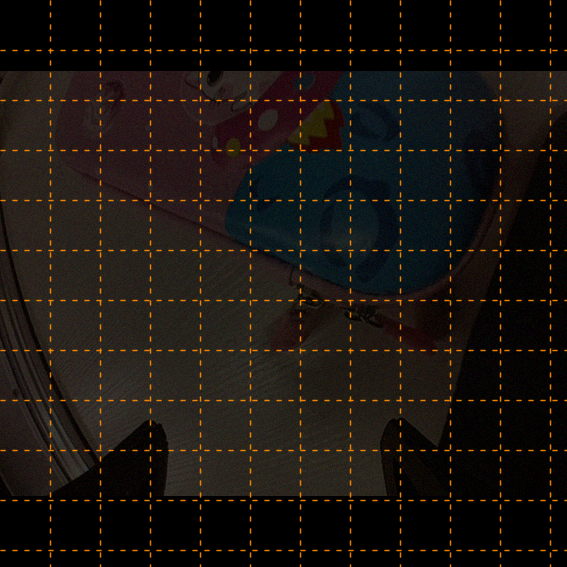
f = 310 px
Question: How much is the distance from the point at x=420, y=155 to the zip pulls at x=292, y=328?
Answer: around 89 mm

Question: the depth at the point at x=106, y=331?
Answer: around 178 mm

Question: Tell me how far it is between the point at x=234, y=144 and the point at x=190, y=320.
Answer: around 95 mm

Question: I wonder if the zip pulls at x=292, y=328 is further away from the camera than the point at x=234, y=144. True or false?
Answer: true

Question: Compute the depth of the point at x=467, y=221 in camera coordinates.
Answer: around 66 mm

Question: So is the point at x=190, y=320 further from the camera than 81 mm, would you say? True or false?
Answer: true

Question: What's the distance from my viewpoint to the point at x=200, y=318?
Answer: around 150 mm

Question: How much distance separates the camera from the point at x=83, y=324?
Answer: around 187 mm

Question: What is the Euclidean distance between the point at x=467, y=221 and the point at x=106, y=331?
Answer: around 201 mm

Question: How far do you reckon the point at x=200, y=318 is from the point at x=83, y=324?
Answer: around 107 mm

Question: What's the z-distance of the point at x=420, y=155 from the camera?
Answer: around 67 mm

